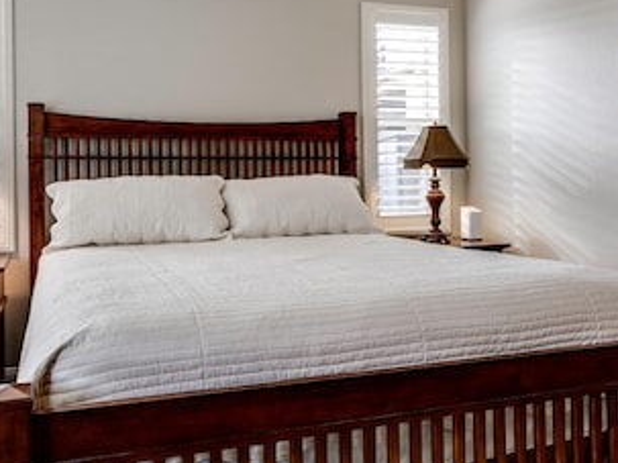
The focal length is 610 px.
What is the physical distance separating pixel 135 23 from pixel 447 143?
2.03m

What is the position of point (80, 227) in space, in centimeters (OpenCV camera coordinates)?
(-111, -2, 286)

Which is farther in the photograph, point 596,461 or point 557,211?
point 557,211

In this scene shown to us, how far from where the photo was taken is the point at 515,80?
409cm

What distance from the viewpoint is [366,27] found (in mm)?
4134

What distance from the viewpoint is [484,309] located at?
1.73 m

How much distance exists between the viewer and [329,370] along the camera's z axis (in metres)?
1.51

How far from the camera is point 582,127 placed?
3648 mm

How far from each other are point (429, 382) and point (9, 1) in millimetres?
3005

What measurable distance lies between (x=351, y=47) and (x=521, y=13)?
1.07 metres

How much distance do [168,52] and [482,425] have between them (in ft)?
9.19

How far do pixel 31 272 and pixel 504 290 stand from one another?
2.56 metres

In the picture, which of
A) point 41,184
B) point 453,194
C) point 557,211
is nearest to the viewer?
point 41,184

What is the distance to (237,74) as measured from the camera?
12.4ft

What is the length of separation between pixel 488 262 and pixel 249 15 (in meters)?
2.35

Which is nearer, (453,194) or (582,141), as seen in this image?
(582,141)

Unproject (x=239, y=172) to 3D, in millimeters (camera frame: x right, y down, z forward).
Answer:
(-444, -375, 3777)

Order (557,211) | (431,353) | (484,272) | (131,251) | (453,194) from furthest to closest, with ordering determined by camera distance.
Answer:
(453,194)
(557,211)
(131,251)
(484,272)
(431,353)

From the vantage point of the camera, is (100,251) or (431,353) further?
(100,251)

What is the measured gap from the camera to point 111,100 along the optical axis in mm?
3442

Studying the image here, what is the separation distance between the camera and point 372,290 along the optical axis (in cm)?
171

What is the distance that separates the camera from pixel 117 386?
1320 mm

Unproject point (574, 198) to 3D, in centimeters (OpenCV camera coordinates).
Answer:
(149, -20, 375)
